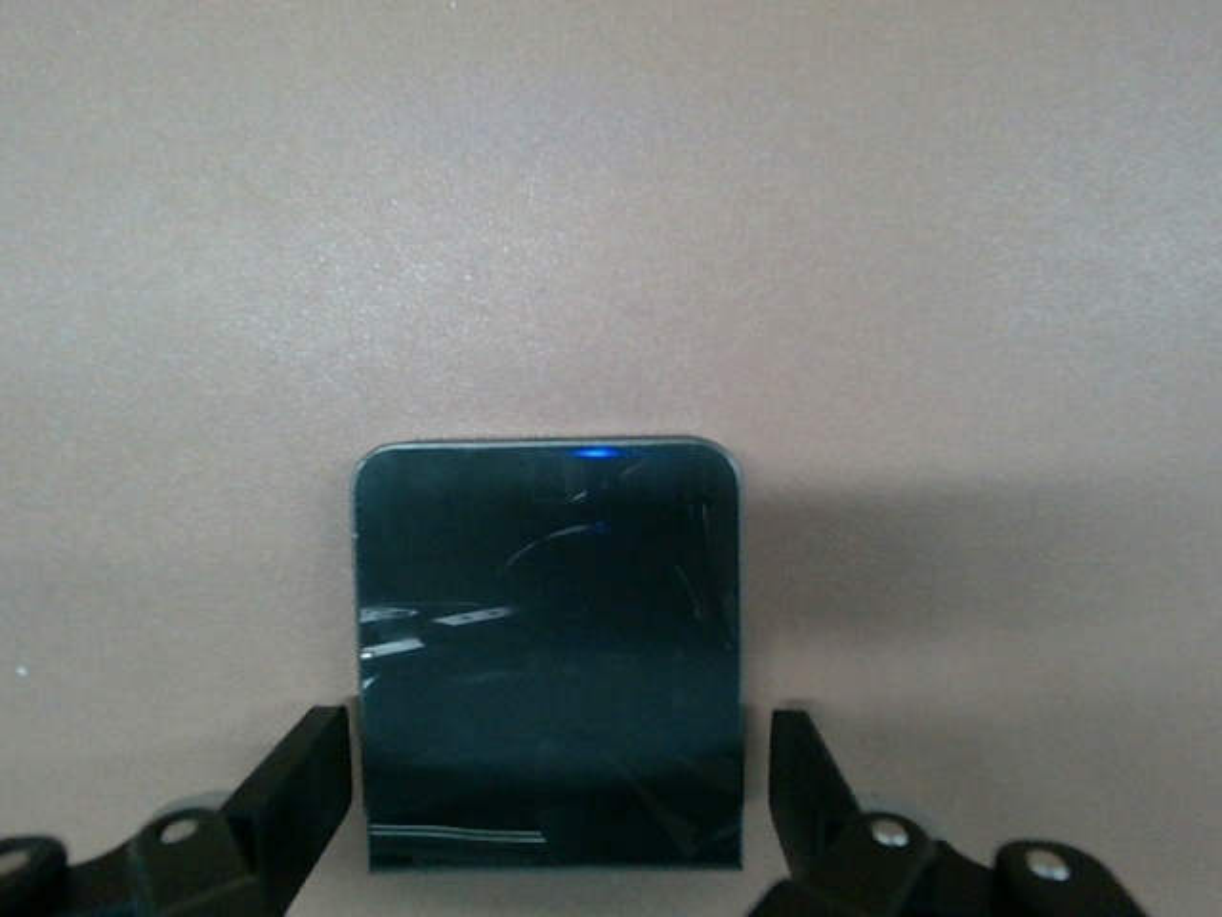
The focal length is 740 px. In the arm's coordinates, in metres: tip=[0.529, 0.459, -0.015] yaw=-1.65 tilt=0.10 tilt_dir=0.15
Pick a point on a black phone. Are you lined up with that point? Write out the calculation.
Black phone: at (548, 650)
Going straight down, the gripper lands at: (567, 730)
Gap right in the picture ~ -0.002 m
Gap up in the picture ~ 0.025 m
Picture right, in the arm's axes = (cos(yaw), sin(yaw)) = (cos(-1.65), sin(-1.65)) = (-0.079, -0.997)
Picture up, in the arm's axes = (-sin(yaw), cos(yaw)) = (0.997, -0.079)
Move = gap right * picture right + gap up * picture up = -0.002 * (-0.079, -0.997) + 0.025 * (0.997, -0.079) = (0.025, 0.000) m
New position = tip + move = (0.529, 0.459) + (0.025, 0.000) = (0.554, 0.459) m
Distance to move = sqrt(0.025**2 + 0.000**2) = 0.025 m
Lined up (within 0.02 m)? 0.025 >= 0.02, so no
